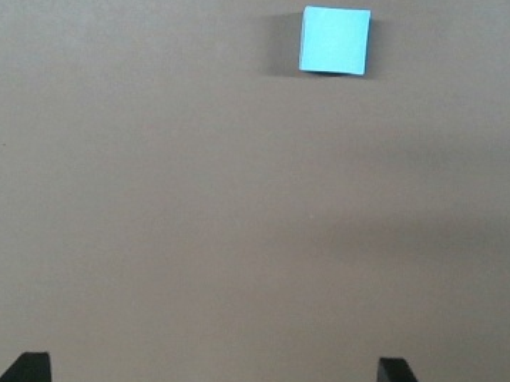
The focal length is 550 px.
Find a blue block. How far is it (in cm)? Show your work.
Location: (335, 32)
Edge pixels: (302, 38), (366, 43)
Size in pixels = √((366 - 302)² + (43 - 38)²) = 64 px
True size ≈ 6.1 cm
Depth = focal length × true size / size in pixels = 550 × 6.1 / 64 = 52.4 cm
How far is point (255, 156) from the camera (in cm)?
60.9
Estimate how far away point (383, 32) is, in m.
0.580
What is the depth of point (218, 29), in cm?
58.5
